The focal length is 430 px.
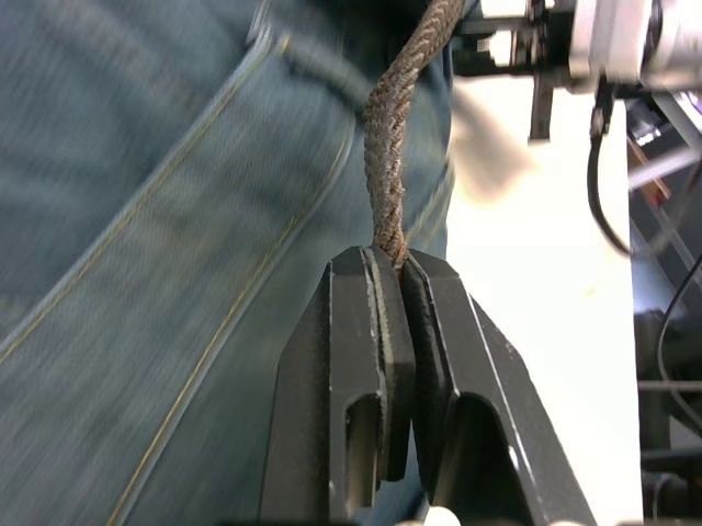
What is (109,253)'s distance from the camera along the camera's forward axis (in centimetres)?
11.5

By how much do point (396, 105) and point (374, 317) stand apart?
0.165ft

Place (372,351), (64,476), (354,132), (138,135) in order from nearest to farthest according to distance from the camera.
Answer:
(372,351) → (64,476) → (138,135) → (354,132)

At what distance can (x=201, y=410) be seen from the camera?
0.12 metres

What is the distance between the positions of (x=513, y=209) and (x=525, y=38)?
0.10 m

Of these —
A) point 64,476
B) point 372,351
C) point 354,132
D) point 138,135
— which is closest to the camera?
point 372,351

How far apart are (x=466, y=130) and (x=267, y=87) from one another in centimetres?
15.3

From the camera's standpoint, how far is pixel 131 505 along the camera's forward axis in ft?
0.34

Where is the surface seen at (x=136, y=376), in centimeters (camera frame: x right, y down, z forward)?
(-5.4, 2.9, 10.8)

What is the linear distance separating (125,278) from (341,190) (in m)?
0.09

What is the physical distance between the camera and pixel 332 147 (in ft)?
0.56

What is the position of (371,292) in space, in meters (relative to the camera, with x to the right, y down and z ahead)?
(0.004, 0.005, 0.072)

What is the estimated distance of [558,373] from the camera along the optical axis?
22.3 cm

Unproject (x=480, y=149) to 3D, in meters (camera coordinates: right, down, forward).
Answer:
(0.083, -0.071, 0.271)

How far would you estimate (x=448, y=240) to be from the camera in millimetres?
218

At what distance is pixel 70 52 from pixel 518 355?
5.83 inches

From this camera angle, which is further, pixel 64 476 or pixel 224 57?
pixel 224 57

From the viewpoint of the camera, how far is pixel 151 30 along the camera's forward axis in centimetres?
14.7

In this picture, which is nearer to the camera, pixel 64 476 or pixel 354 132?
pixel 64 476

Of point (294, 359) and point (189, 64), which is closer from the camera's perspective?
point (294, 359)

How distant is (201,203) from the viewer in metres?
0.13

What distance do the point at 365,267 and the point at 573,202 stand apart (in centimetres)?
28.3

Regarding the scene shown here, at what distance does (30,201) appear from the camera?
110 millimetres
